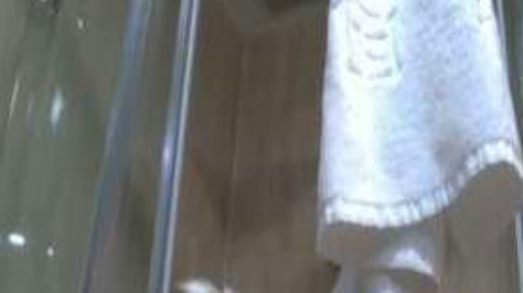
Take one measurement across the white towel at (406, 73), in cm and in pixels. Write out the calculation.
Real size ≈ 18.0 cm
Edges: (325, 71), (506, 77)
Apparent size = √((506 − 325)² + (77 − 71)²) = 181 px
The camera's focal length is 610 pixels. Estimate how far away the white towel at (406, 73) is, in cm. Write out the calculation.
Depth = focal length × real size / apparent size = 610 × 18.0 / 181 = 60.7 cm
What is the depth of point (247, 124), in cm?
180.4
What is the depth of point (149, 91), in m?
0.754
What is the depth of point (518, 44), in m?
1.041
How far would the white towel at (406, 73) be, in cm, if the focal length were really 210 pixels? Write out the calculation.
Depth = focal length × real size / apparent size = 210 × 18.0 / 181 = 20.9 cm
